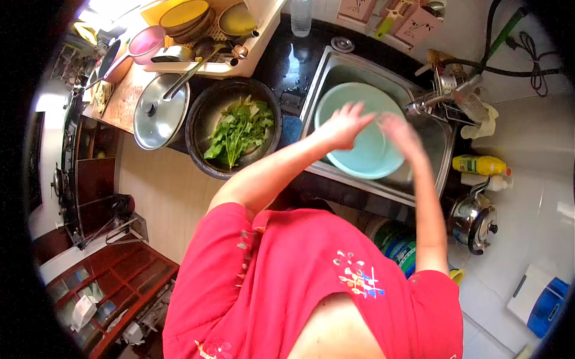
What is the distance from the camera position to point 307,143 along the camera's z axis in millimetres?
308

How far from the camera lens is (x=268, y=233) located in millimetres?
272

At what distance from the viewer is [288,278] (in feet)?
0.629

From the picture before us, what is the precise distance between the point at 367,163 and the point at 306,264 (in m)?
0.528

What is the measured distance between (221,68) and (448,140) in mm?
838

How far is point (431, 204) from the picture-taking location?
0.316m

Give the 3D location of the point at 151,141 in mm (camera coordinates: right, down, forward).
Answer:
(-489, -129, 406)

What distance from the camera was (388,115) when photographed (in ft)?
1.294

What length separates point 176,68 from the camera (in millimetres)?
337

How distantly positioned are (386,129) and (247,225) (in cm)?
36.3

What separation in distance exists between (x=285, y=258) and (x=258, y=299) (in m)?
0.072

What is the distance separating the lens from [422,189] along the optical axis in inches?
12.95

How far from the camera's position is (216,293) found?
14.3 centimetres

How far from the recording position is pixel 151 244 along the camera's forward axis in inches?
57.68

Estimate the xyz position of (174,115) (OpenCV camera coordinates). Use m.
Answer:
(-0.486, -0.246, 0.504)

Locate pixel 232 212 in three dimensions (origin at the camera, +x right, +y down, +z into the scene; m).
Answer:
(-0.095, 0.037, 0.216)
